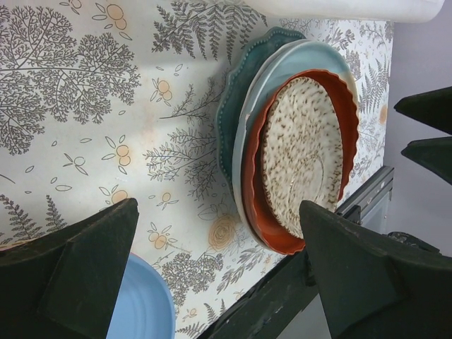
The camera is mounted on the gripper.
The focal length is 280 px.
<question>How far ahead of your fingertips is the teal plate seen at 259,49, counting only the way the gripper faces (inches)? Answer in a sentence.</question>
<answer>I'd say 6.5 in.</answer>
<question>Exercise: find the lateral displacement from the fingertips to the light blue plate seen at 143,313. Give it in inches. Tell me briefly.</question>
<answer>Approximately 2.3 in to the left.</answer>
<question>how far the cream leaf-pattern plate seen at 301,147 from gripper fingers
Give it in inches. Tell me briefly.</question>
<answer>Something like 5.3 in.</answer>
